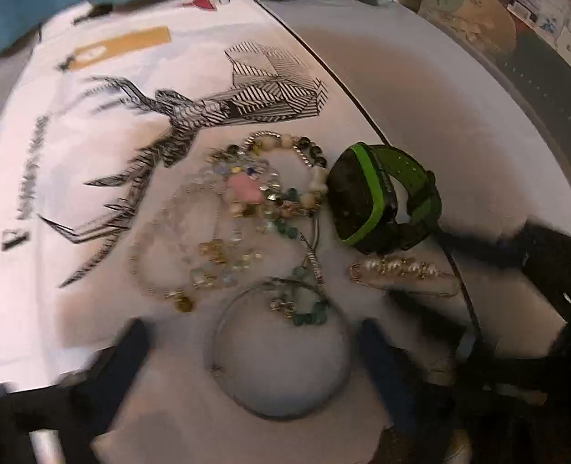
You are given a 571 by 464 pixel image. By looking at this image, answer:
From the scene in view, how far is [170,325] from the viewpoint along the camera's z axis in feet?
0.36

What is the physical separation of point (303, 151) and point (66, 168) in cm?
15.2

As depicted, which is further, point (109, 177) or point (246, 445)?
point (109, 177)

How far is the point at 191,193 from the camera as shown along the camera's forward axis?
14.2 centimetres

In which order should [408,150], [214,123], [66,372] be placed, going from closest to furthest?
[66,372], [214,123], [408,150]

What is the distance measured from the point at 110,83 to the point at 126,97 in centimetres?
3.3

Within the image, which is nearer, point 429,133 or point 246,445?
point 246,445

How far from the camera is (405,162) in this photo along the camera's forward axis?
0.15 metres

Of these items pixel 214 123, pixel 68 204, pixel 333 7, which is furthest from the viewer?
pixel 333 7

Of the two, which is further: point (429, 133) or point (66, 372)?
point (429, 133)

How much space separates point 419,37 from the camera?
0.32 m

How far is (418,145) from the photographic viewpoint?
19.3 centimetres

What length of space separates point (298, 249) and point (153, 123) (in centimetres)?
12.3

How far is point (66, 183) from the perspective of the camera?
13.1cm

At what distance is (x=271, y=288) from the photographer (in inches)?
5.01

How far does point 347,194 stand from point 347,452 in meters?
0.12

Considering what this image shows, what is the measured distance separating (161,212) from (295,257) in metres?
0.07

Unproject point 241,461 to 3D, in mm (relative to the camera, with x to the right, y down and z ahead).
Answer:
(-16, 99, 90)

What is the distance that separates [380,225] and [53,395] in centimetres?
13.9

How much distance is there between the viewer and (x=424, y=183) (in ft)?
0.49

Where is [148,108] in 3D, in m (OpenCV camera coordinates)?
(-0.093, -0.088, 0.166)

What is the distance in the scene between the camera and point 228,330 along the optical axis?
0.12 meters

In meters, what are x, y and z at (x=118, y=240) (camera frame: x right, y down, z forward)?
(-0.084, 0.004, 0.123)
